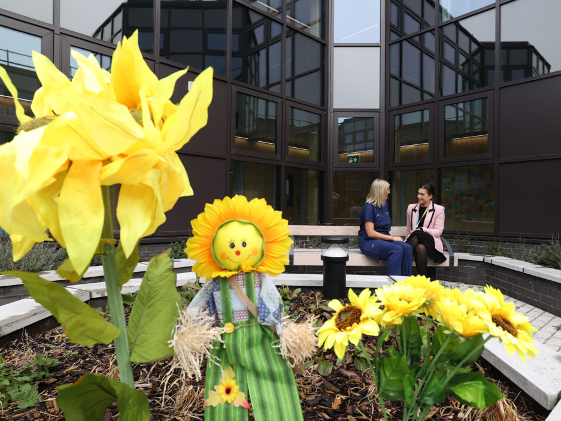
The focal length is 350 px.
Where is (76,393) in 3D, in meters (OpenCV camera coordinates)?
(-0.37, 0.33, 0.63)

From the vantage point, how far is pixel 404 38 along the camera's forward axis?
8.26 meters

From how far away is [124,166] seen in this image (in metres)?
0.50

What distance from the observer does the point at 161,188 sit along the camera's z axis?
0.55 metres

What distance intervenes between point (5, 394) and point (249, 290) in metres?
1.07

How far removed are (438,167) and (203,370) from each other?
746cm

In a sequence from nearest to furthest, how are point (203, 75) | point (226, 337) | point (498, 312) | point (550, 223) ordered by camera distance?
point (203, 75) < point (498, 312) < point (226, 337) < point (550, 223)

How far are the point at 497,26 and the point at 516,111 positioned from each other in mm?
1836

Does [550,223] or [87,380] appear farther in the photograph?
[550,223]

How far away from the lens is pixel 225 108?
6819 millimetres

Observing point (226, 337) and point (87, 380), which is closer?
point (87, 380)

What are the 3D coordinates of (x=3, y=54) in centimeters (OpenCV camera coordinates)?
(-376, -212, 479)

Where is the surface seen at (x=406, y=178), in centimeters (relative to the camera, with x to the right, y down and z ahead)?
(307, -79, 844)

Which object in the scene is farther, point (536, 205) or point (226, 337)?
point (536, 205)

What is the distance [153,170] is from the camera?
1.69ft

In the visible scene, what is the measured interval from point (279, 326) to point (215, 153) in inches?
227

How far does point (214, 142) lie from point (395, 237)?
12.5 ft

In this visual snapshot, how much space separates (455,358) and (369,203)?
154 inches

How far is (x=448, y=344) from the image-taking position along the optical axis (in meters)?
0.92

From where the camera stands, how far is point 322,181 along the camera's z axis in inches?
340

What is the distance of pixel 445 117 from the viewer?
7.73m

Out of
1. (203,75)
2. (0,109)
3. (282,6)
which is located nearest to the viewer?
(203,75)

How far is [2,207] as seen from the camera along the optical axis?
45cm
